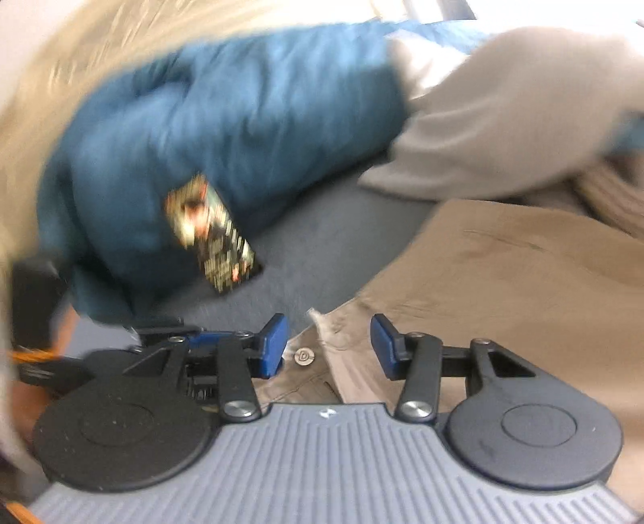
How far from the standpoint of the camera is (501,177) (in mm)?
211

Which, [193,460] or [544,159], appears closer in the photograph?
[193,460]

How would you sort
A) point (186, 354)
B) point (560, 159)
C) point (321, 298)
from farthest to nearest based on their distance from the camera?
point (321, 298)
point (560, 159)
point (186, 354)

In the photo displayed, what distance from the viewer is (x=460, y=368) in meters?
0.089

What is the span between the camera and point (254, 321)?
0.324 metres

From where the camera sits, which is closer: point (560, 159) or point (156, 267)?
point (560, 159)

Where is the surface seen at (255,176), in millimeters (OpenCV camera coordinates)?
(-101, -126, 392)

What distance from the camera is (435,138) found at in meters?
0.279

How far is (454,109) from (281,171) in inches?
9.64

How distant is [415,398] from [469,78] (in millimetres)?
278

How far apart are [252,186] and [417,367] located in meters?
0.371

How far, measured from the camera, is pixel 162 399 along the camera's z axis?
0.191 ft

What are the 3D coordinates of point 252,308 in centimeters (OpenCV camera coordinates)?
(-9.1, 4.8, 34.5)

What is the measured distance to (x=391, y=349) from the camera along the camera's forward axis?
10.2cm

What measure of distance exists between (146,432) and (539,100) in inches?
11.03

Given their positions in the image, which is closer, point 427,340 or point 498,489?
point 498,489

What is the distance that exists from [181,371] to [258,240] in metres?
0.402

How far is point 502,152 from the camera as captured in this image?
200mm

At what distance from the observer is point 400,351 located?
10.0 cm

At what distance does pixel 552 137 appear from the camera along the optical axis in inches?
6.32

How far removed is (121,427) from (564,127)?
0.277 meters

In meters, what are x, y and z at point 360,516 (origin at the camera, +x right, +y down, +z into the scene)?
(0.005, 0.039, 0.035)

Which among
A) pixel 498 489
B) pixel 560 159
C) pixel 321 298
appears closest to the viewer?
pixel 498 489
